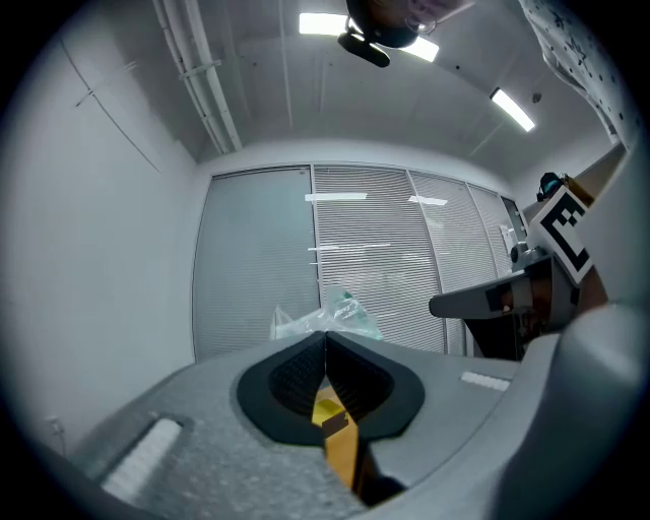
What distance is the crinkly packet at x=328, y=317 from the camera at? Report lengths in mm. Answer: 119
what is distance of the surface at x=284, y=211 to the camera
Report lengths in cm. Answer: 132.8
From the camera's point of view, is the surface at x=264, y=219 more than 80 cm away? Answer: yep
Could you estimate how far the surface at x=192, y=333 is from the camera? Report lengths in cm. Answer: 96.3
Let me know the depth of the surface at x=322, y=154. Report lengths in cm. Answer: 154.8
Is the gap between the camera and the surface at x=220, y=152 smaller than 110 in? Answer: yep
